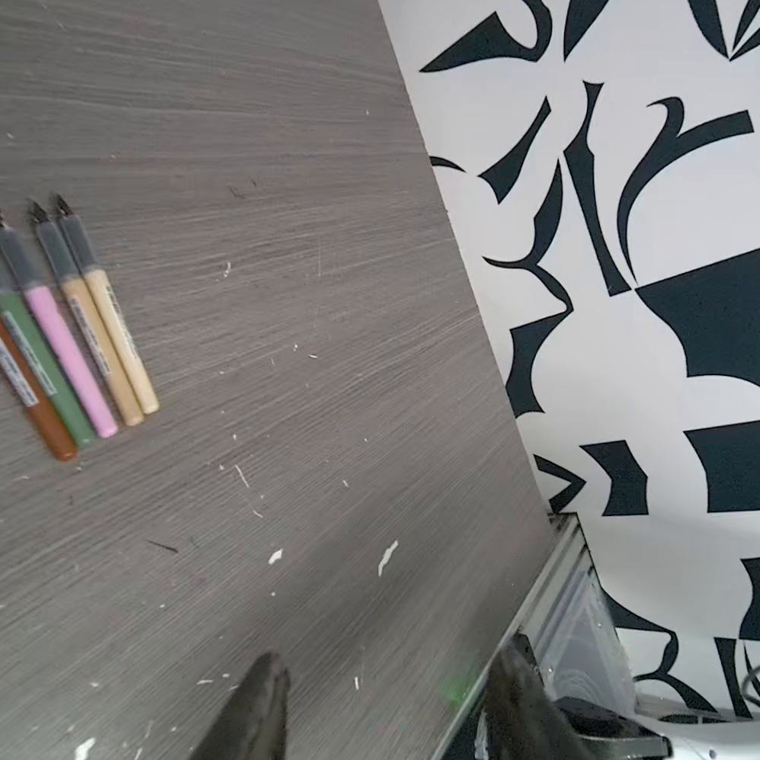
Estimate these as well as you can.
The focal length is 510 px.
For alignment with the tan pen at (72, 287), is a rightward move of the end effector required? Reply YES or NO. NO.
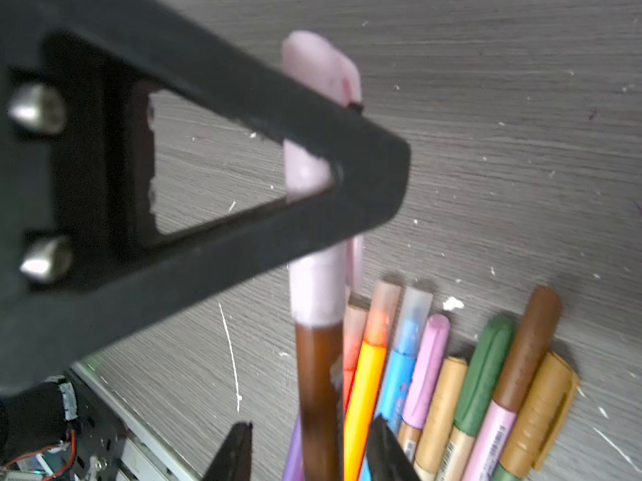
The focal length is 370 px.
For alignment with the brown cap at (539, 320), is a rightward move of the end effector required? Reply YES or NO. YES.
